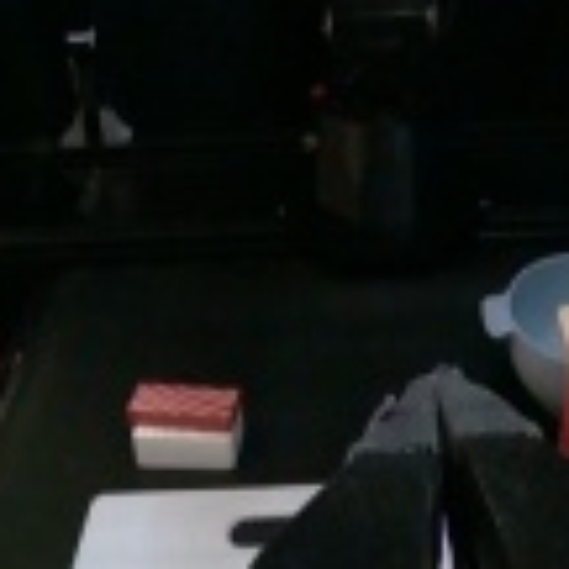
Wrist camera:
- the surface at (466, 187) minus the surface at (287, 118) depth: -12.5 cm
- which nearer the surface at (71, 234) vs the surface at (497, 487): The surface at (497, 487)
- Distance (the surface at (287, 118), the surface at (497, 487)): 84.1 cm
